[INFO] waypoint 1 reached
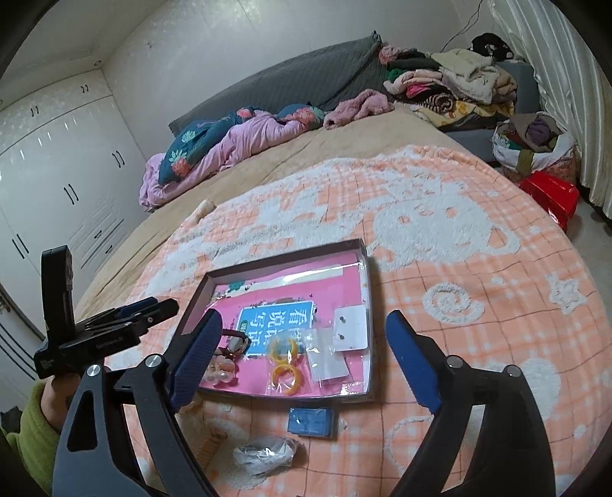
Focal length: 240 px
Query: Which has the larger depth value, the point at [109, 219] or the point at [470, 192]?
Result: The point at [109, 219]
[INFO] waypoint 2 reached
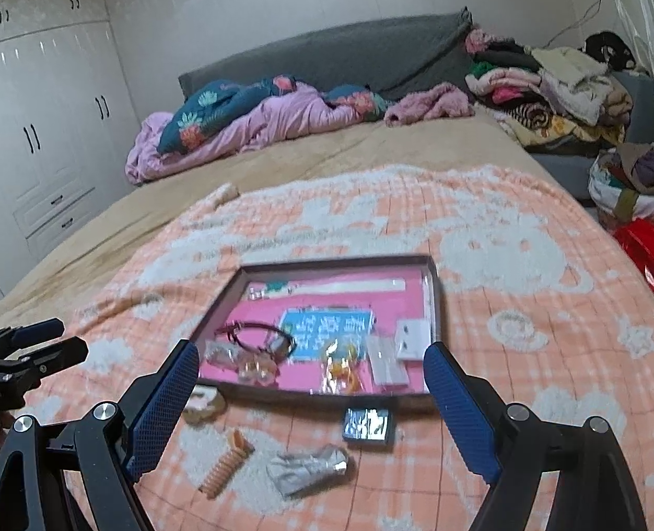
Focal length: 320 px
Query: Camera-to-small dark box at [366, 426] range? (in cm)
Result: About 26.5 centimetres
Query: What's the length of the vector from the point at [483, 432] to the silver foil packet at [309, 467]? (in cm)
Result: About 22.2 centimetres
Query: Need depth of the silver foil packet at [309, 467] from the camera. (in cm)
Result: About 24.2 centimetres
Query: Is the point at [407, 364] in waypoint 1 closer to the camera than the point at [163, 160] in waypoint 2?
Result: Yes
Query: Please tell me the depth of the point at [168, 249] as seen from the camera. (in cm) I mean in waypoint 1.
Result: About 71.2 centimetres
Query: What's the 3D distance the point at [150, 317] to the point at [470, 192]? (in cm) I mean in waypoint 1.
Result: About 53.1 centimetres
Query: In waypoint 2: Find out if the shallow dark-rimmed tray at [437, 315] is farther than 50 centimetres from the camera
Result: No
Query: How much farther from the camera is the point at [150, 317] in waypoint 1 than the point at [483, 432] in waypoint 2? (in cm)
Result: 10.6 centimetres
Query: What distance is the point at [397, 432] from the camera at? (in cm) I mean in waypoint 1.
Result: About 16.0 centimetres
